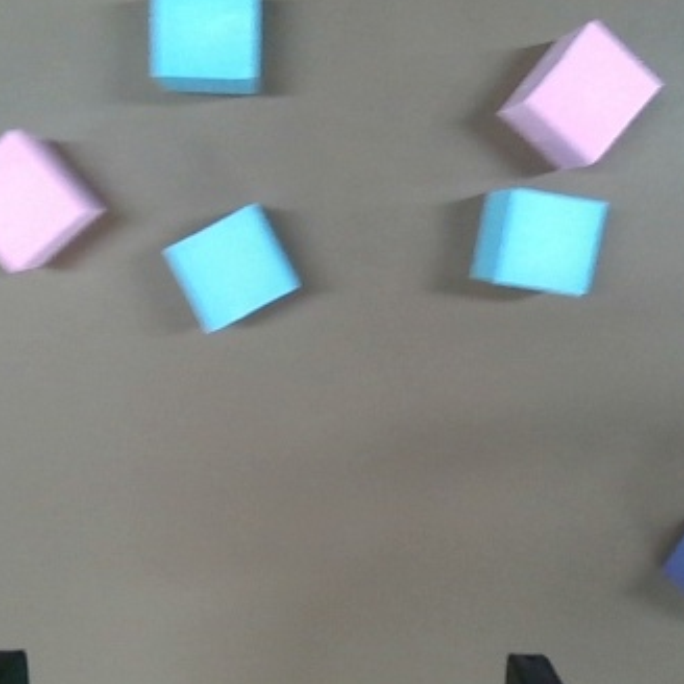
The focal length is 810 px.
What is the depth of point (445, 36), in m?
0.541
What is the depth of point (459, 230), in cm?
56.9
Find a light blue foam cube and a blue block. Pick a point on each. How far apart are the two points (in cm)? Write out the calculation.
Light blue foam cube: pixel (541, 238), depth ≈ 51.3 cm
Blue block: pixel (201, 9), depth ≈ 47.5 cm
Offset in the image plane ≈ 24.7 cm
Depth offset = 51.3 - 47.5 = 3.8 cm
Distance = √(offset in the image plane² + depth offset²) = √(24.7² + 3.8²) = 25.0 cm
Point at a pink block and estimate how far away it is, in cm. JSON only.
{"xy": [587, 88], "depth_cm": 49.6}
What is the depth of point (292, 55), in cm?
53.9
